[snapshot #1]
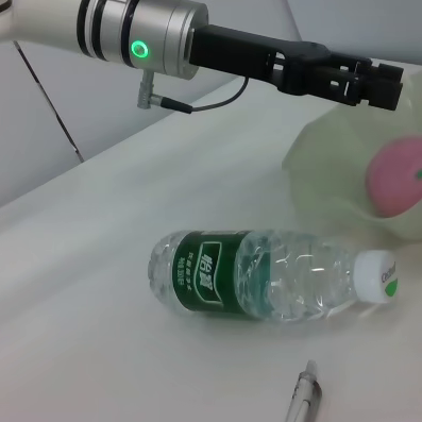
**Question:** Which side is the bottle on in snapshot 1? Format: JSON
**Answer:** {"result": "right"}

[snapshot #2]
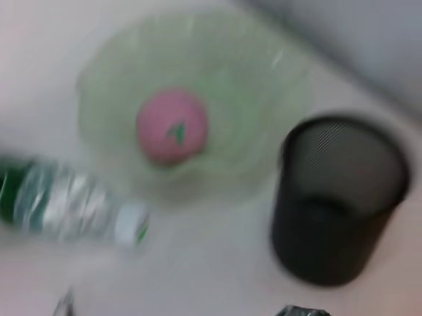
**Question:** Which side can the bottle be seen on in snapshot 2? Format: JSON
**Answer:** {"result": "left"}

